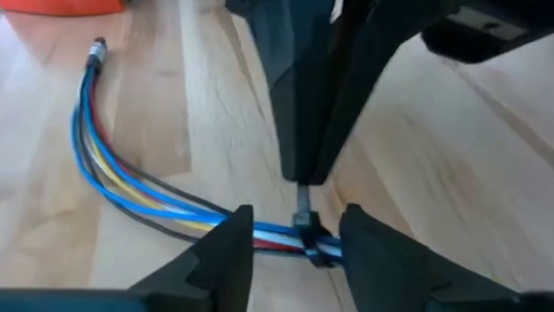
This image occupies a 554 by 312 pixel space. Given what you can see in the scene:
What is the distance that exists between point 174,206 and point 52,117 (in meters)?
0.119

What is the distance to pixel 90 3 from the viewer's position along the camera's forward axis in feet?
1.008

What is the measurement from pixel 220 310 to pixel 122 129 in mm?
162

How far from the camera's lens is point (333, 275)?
0.128 meters

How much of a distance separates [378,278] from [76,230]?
0.134m

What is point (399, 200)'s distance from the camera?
15.2 centimetres

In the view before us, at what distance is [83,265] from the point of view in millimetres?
134

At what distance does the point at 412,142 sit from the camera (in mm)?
178

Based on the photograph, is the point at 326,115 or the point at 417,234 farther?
the point at 417,234

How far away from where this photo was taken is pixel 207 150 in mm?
179

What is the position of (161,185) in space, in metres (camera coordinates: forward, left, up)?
(0.163, 0.058, -0.015)

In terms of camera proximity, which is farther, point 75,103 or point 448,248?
point 75,103

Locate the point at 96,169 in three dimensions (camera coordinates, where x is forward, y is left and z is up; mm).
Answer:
(172, 96, -7)

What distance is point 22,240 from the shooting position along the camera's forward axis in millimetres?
143

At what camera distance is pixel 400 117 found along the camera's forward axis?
7.56 inches

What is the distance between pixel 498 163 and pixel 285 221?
0.109 m

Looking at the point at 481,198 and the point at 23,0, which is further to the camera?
the point at 23,0

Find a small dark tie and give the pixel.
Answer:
[307, 229]
